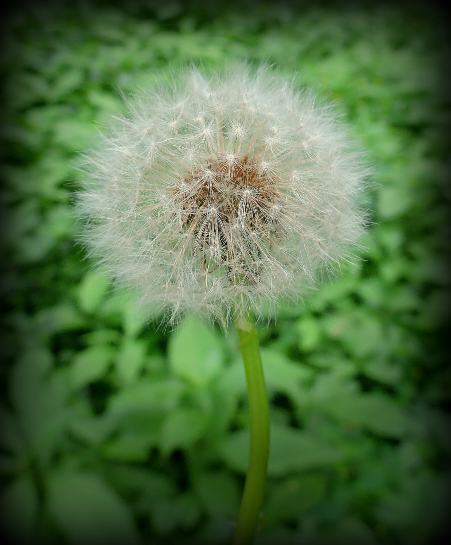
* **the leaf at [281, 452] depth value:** 15.2 cm
